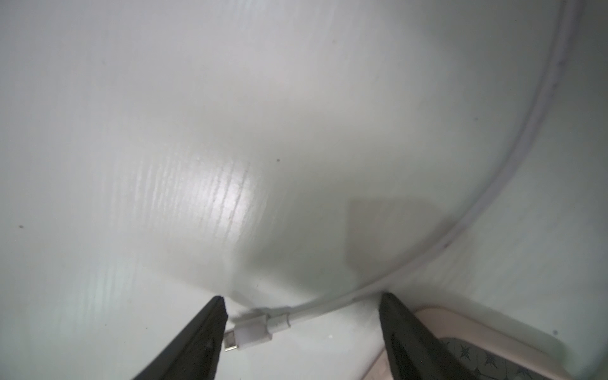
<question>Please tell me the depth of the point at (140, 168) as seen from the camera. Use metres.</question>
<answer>0.089 metres</answer>
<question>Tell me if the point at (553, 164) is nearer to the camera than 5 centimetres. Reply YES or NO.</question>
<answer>NO</answer>
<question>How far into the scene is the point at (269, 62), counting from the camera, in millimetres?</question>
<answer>74 millimetres</answer>
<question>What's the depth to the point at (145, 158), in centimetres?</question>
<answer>8.8 centimetres</answer>
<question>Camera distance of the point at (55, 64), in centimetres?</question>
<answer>8.1 centimetres</answer>
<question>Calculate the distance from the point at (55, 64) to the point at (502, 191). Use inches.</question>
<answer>6.8 inches</answer>
